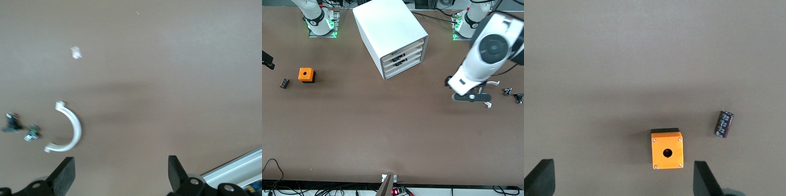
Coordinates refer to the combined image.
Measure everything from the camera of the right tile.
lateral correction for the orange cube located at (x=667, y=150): Right
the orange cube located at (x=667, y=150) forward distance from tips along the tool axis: 0.393 m
